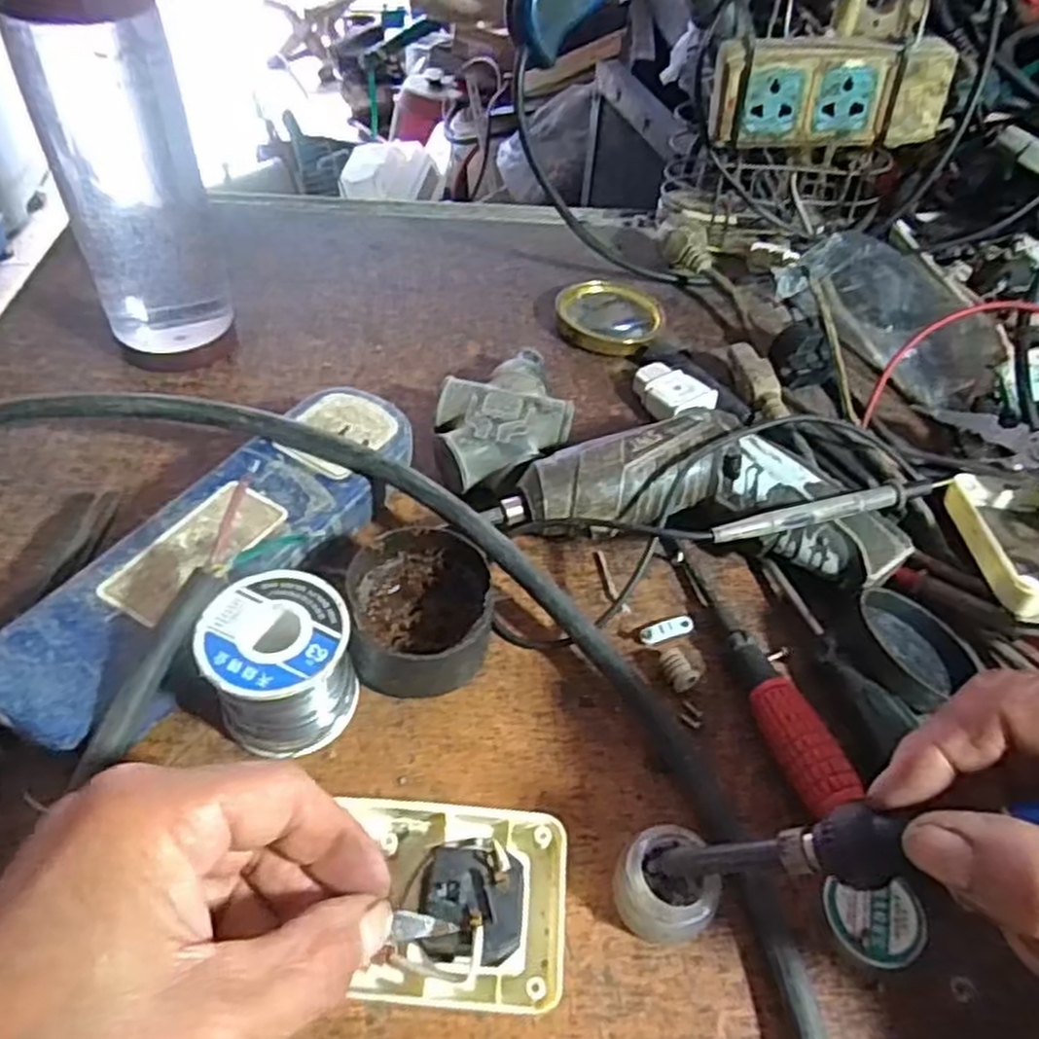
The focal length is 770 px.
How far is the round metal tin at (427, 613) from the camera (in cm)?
31.8
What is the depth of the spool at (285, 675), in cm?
28.9
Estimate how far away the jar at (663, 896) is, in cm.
26.3
